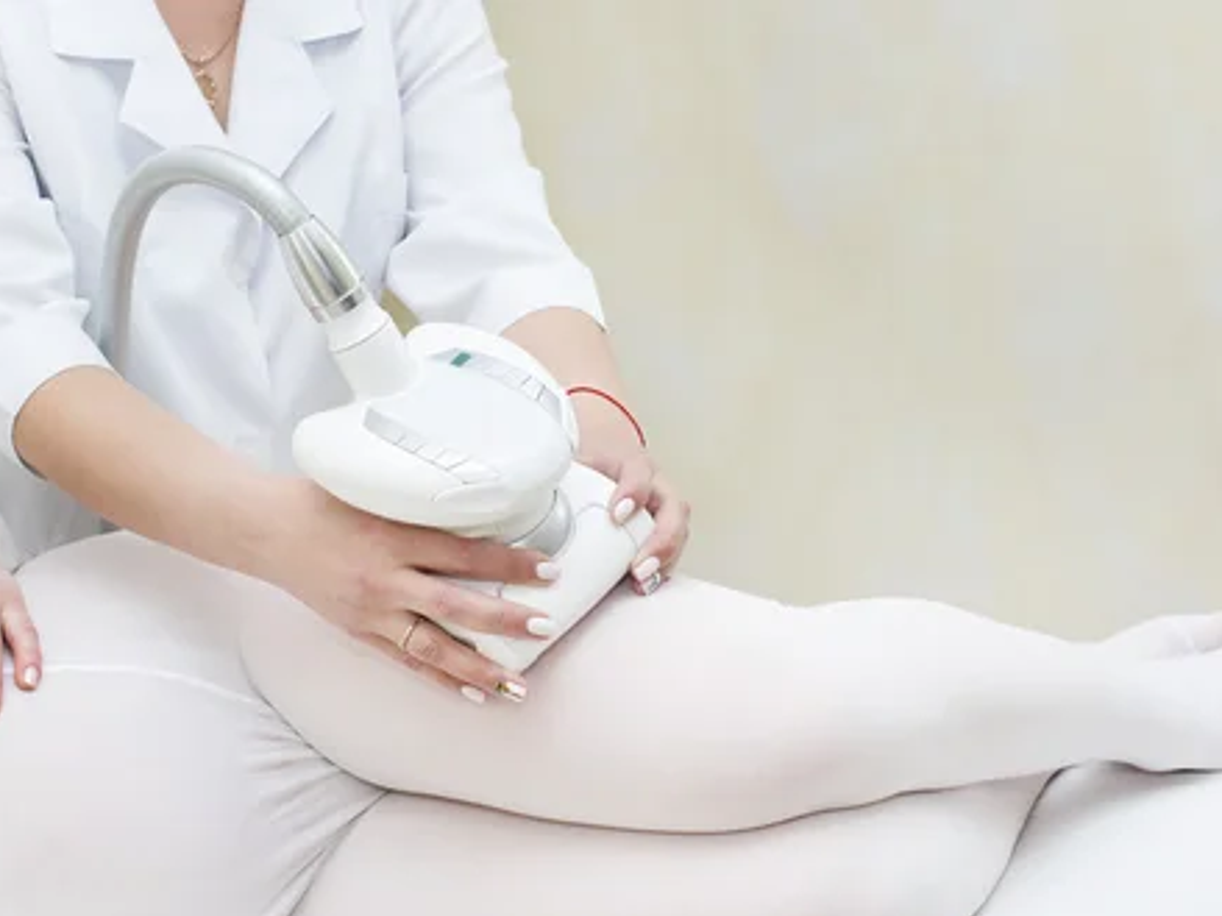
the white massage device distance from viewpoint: 1.8 m
